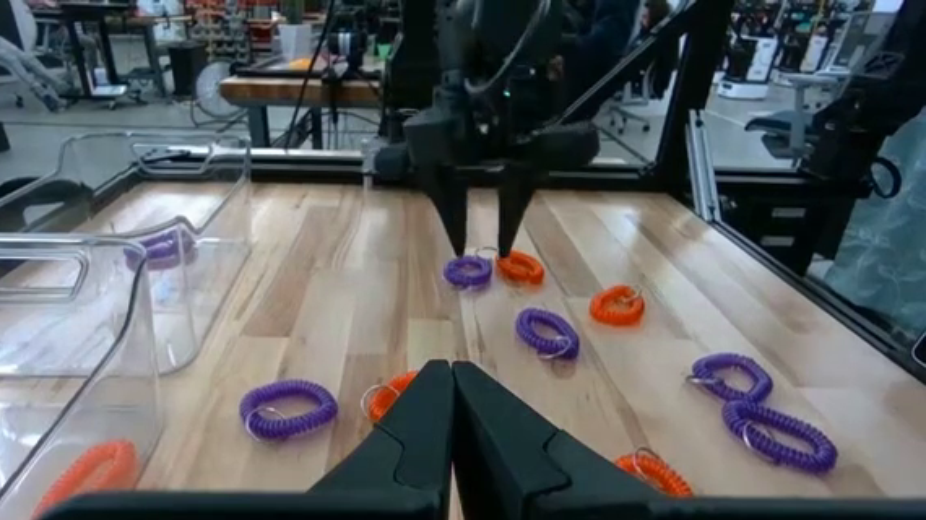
Q: If this picture were rotated 90 degrees counterclockwise, which of the orange coil seen at (x=618, y=303) or the orange spring keychain seen at (x=650, y=462) would be further left?
A: the orange coil
Q: If the purple coil seen at (x=273, y=429) drifted to the right in the image and the purple spring keychain seen at (x=748, y=415) didn't move, would the two get closer horizontally?
A: yes
Q: Suppose a toy car drives from the orange coil seen at (x=618, y=303) straight to the photo's left side. Does it have to cross the middle of the photo?
A: yes
Q: If a crop mistakenly cut the orange spring keychain seen at (x=650, y=462) out of the photo, which half was kept, left or right?
A: left
Q: Rotate the picture 90 degrees anticlockwise: which edge, top or bottom, is the orange coil seen at (x=618, y=303) now closer to?
A: top
Q: For a person standing where the camera is and facing the same way, which hand, left or right, is farther from the purple coil seen at (x=273, y=429)?
A: right
